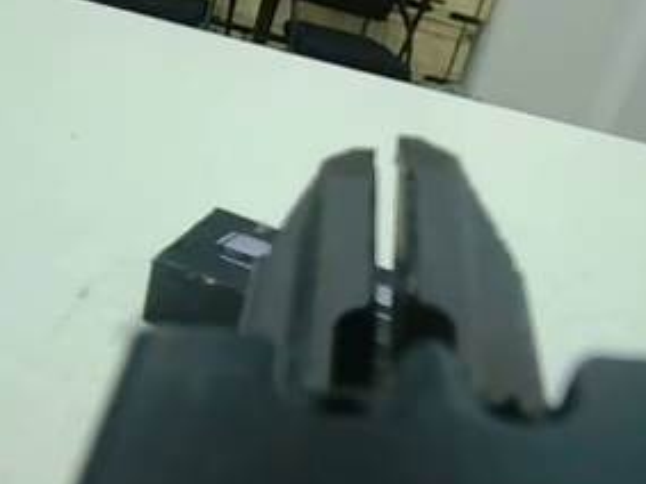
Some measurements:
Input: What's the z-distance of point (569, 67) from the camera, in cm?
Output: 270.3
Input: How far into the scene is point (122, 33), counting from the camera, in cm?
Output: 56.5
Input: Distance to point (642, 92) exceeds distance to point (103, 300) by how much, in cm?
Output: 247.0
Input: Of point (197, 245) and point (300, 151), which sits deeper in the scene?
Output: point (300, 151)
Input: If you stretched a string from point (300, 151) straight to point (103, 300), how long would it be, in cm?
Output: 20.6
Input: What's the distance to point (17, 325) from the camera position, in cm?
Output: 23.1
